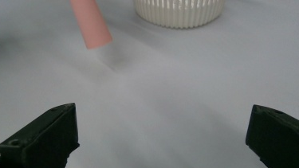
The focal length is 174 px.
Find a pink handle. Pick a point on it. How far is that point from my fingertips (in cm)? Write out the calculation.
Where the fingertips would meet: pixel (157, 105), depth ≈ 11.2 cm
Pink handle: pixel (92, 25), depth ≈ 17.1 cm
Ahead = object depth - fingertip depth = 17.1 - 11.2 = 5.9 cm
Right of the fingertips ≈ -6.0 cm
Down from the fingertips ≈ -7.6 cm
Distance = √(ahead² + right² + down²) = √(5.9² + (-6.0)² + (-7.6)²) = 11.3 cm
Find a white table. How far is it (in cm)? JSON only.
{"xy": [166, 103], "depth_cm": 17.3}
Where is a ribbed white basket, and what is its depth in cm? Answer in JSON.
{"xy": [179, 12], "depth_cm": 23.2}
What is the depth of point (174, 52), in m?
0.221
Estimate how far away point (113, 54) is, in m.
0.233
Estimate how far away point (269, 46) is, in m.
0.208
